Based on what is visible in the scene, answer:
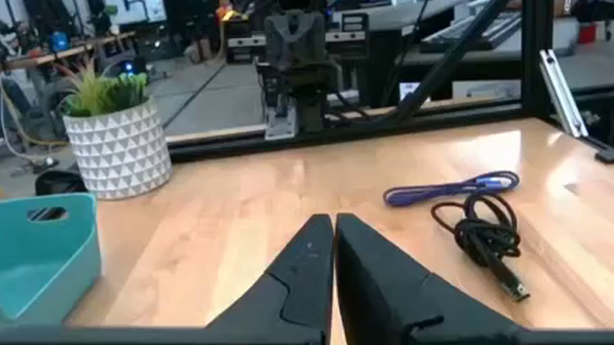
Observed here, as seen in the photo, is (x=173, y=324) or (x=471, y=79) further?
(x=471, y=79)

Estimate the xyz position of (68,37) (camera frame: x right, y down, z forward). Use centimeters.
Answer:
(-274.1, -155.1, 506.4)

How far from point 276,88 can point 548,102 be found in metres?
0.440

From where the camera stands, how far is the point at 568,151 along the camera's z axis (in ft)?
1.963

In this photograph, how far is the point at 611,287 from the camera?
13.73 inches

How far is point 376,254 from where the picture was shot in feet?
0.272

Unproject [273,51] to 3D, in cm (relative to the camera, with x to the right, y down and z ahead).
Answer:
(-4.1, -14.9, 55.6)

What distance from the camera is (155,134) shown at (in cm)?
65.9

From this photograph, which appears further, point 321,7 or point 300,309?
point 321,7

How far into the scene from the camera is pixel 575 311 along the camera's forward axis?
1.080 ft

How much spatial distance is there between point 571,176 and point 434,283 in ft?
1.776

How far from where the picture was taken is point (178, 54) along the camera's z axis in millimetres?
5834

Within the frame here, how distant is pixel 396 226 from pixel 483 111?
0.368m

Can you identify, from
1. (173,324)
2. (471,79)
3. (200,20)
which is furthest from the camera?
(200,20)

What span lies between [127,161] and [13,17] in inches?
205.30

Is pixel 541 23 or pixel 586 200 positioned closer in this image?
pixel 586 200

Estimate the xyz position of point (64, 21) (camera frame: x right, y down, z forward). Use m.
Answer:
(-2.832, -1.754, 5.130)

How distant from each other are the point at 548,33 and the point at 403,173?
34.1cm

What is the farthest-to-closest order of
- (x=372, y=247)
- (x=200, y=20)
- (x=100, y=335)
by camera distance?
(x=200, y=20), (x=372, y=247), (x=100, y=335)

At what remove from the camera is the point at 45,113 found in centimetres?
438.6

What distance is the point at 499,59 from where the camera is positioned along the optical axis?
0.922 metres

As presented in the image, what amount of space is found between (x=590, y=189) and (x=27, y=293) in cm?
59.1

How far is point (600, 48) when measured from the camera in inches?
203.73
